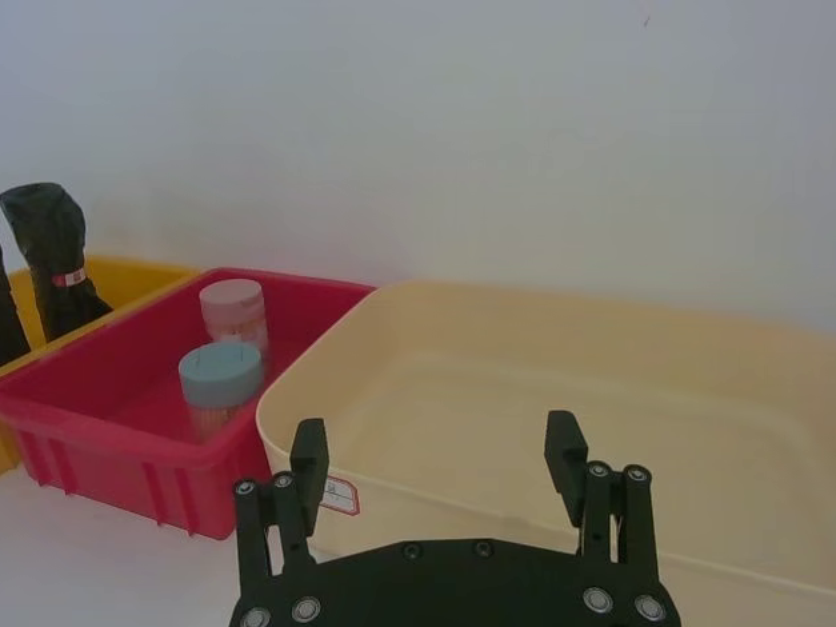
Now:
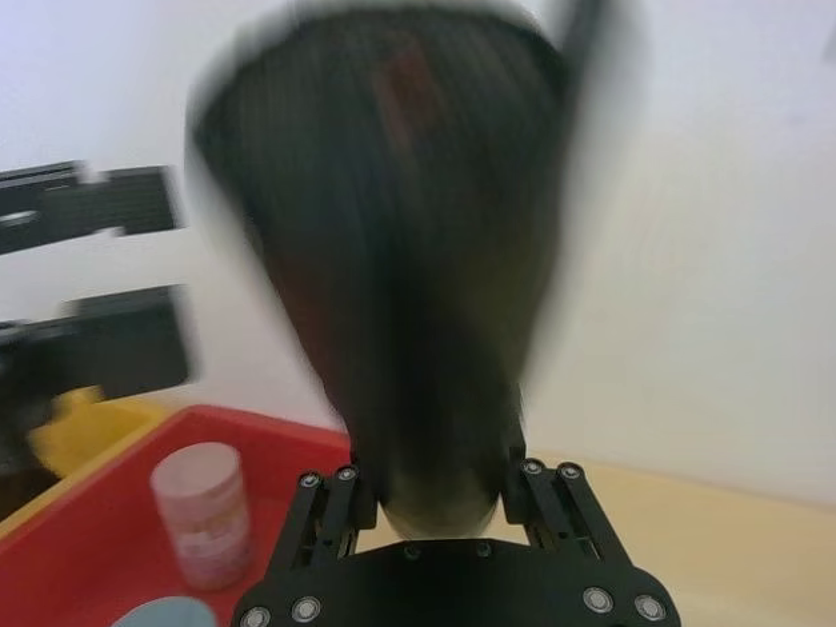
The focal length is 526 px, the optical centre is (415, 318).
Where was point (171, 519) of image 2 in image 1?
[214, 324]
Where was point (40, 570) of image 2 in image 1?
[120, 358]
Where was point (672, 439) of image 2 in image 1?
[578, 263]
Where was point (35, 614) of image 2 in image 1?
[118, 390]
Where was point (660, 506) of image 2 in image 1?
[570, 313]
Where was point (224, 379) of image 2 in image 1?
[244, 245]
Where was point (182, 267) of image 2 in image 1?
[210, 152]
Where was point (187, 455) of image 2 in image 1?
[223, 284]
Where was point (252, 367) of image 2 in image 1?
[266, 233]
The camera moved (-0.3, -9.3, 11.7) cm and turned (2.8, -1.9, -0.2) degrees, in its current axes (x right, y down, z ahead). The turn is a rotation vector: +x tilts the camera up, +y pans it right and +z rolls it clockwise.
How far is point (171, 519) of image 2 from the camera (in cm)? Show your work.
Same point in image 1: (214, 324)
Lens distortion: small
With the camera's turn undone = (214, 324) rotated by (-2.8, 1.9, 0.2) degrees = (233, 349)
Parallax in y = 349 − 519 = -170 px
Pixels from centre = 349 − 318 = 31 px
Depth = (focal length × move down − pixels from centre × move ahead) / parallax = (526 × (-9.3) − 31 × 11.7) / (-170) = (-4891.8 − 362.7) / (-170) = -5254.5 / (-170) = 30.9 cm
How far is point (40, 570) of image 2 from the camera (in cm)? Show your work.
Same point in image 1: (120, 358)
Lens distortion: small
With the camera's turn undone = (120, 358) rotated by (-2.8, 1.9, 0.2) degrees = (141, 382)
Parallax in y = 382 − 570 = -188 px
Pixels from centre = 382 − 318 = 64 px
Depth = (focal length × move down − pixels from centre × move ahead) / parallax = (526 × (-9.3) − 64 × 11.7) / (-188) = (-4891.8 − 748.8) / (-188) = -5640.6 / (-188) = 30.0 cm
